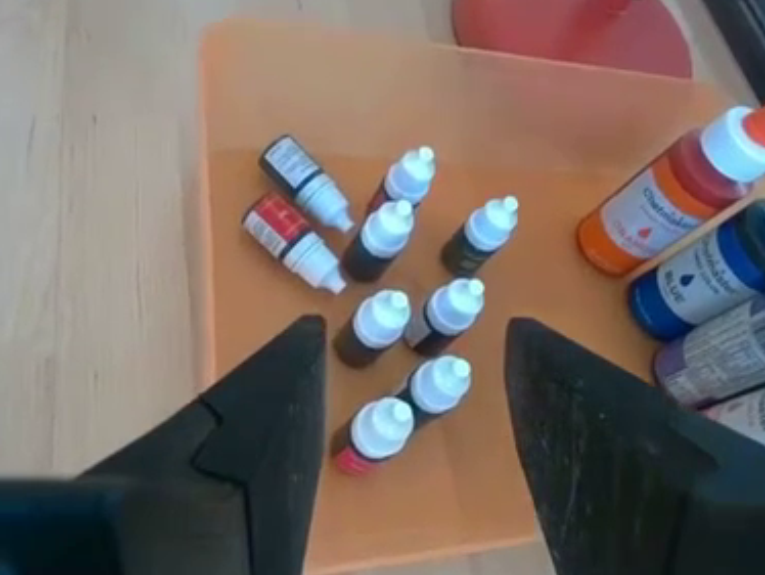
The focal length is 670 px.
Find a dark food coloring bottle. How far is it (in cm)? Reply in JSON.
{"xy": [369, 332], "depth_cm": 23.7}
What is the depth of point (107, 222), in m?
0.259
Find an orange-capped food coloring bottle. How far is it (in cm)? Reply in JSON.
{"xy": [696, 179], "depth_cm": 28.0}
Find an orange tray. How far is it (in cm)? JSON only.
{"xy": [543, 131], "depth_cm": 32.5}
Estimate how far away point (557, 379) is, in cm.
8.4
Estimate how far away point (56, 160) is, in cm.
26.5
